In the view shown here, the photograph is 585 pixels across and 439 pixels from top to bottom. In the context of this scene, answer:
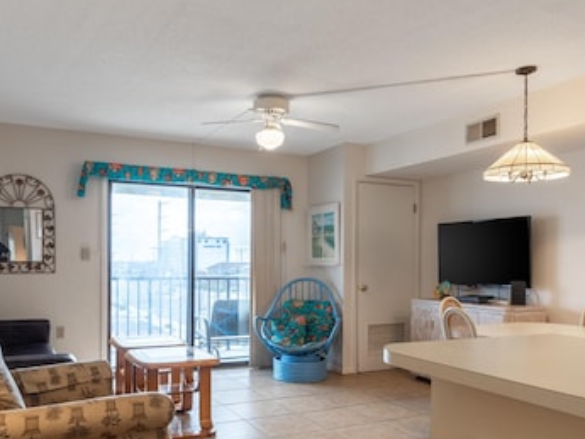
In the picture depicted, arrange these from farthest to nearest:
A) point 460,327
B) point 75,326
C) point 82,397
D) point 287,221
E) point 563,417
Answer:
point 287,221 > point 75,326 > point 460,327 > point 82,397 > point 563,417

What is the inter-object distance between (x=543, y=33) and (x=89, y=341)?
4.50m

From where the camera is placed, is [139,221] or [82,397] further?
[139,221]

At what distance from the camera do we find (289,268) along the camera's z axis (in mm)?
6204

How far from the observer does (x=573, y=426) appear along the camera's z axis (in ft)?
4.54

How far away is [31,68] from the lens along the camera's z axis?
3573 millimetres

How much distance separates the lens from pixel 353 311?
5.65m

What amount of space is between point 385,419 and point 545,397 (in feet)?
9.85

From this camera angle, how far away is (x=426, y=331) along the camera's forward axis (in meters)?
5.29

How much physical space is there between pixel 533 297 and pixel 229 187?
10.6ft

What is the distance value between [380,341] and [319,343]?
2.75 feet

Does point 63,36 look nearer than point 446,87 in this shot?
Yes

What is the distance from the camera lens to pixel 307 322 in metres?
5.68

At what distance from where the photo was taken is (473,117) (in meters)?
4.47

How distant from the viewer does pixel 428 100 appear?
4.23 metres

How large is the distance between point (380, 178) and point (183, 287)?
2.42 meters

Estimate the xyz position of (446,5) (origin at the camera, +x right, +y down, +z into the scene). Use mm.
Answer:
(741, -1018, 2709)

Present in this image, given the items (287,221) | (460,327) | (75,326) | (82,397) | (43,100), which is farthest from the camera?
(287,221)

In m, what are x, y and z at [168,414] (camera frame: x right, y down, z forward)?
(-0.50, 0.78, 2.10)

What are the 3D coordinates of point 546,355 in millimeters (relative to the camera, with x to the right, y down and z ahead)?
(783, 421, 1648)

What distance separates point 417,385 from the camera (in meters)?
5.10

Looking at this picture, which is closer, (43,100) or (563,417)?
(563,417)

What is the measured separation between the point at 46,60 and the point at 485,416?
3.20 metres
